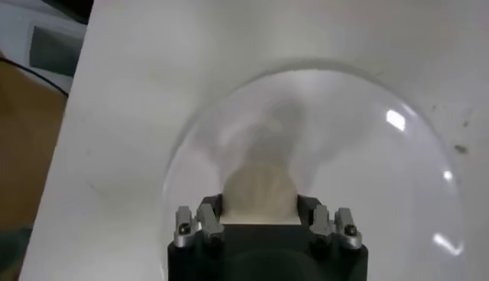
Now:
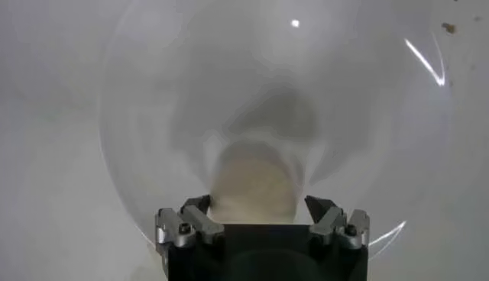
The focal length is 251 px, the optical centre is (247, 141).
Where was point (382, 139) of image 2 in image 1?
[401, 243]
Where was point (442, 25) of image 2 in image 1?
[456, 146]
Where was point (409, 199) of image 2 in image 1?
out of view
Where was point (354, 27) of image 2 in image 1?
[379, 145]
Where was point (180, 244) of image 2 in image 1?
on the gripper
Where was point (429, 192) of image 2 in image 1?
out of view
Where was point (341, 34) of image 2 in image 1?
[368, 150]
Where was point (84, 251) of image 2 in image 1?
out of view
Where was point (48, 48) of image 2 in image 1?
[119, 147]
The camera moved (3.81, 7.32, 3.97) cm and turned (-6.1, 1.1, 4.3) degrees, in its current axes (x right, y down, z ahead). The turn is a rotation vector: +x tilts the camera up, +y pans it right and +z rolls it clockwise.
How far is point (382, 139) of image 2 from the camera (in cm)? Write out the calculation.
Match in image 1: (401, 243)
Lens distortion: small
Without the rotation = (401, 243) rotated by (6.1, -1.1, -4.3) degrees = (395, 201)
Parallax in y = 201 - 139 = 62 px
Pixels from centre = 201 - 141 = 60 px
Depth = (focal length * move down - pixels from centre * move ahead) / parallax = (251 * 7.32 - 60 * 3.97) / 62 = (1837.32 - 238.2) / 62 = 1599.12 / 62 = 25.8 cm
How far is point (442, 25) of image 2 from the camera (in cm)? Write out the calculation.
Match in image 1: (456, 146)
Lens distortion: small
Without the rotation = (456, 146) rotated by (6.1, -1.1, -4.3) degrees = (448, 104)
Parallax in y = 104 - 25 = 79 px
Pixels from centre = 104 - 141 = -37 px
Depth = (focal length * move down - pixels from centre * move ahead) / parallax = (251 * 7.32 - (-37) * 3.97) / 79 = (1837.32 - (-146.89)) / 79 = 1984.21 / 79 = 25.1 cm
